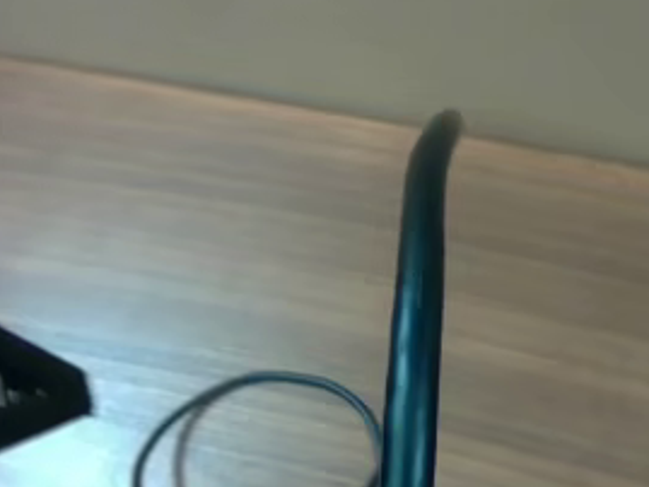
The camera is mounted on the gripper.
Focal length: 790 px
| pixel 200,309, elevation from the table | 0.000 m |
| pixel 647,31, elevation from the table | 0.114 m |
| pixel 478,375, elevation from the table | 0.000 m |
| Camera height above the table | 0.451 m |
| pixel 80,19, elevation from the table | 0.052 m |
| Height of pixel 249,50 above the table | 0.048 m |
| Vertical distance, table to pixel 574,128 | 0.024 m |
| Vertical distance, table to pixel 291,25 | 0.076 m |
